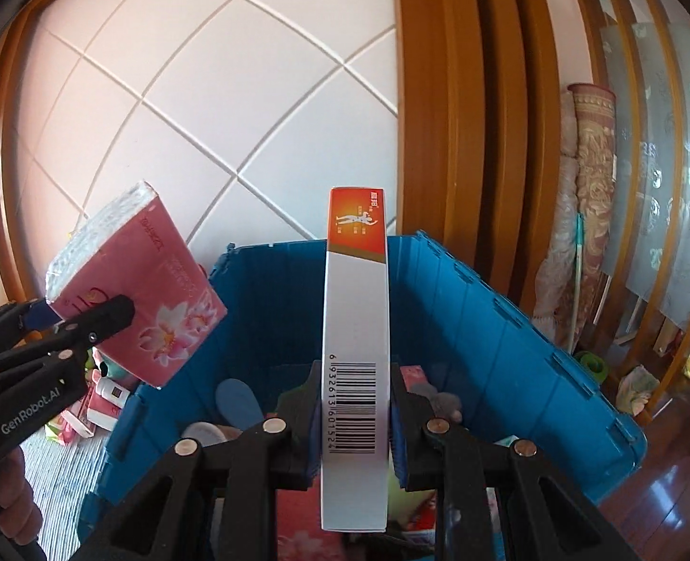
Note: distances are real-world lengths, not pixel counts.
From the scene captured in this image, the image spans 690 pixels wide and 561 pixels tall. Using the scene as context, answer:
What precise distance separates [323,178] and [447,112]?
0.377 meters

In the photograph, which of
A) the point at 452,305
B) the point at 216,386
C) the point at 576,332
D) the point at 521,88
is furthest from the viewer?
the point at 576,332

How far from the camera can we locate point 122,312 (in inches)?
4.95

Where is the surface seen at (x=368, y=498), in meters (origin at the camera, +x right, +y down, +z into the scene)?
(0.008, 0.077, 0.083)

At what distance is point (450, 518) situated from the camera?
0.040 metres

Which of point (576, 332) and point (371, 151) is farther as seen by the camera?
point (576, 332)

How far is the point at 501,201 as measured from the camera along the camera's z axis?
683mm

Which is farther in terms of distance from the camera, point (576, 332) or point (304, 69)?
point (576, 332)

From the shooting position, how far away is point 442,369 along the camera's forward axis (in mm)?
463

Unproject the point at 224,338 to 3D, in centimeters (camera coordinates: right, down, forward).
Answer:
(-18.2, 8.6, 40.8)

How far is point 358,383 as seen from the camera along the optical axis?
98 mm

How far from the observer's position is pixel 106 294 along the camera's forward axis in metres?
0.118

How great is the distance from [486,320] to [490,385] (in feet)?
0.278

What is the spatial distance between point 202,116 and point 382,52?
20.86 inches

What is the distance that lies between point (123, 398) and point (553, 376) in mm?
736

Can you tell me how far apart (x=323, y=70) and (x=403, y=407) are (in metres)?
0.830

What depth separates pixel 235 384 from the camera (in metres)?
0.344

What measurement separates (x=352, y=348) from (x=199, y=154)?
2.666ft

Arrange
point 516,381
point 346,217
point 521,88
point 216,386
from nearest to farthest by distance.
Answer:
point 346,217
point 516,381
point 216,386
point 521,88

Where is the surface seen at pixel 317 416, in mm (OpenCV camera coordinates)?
(-9, 43, 87)

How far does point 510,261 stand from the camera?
0.759 metres

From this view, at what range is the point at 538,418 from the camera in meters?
0.227

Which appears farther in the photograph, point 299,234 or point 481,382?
point 299,234
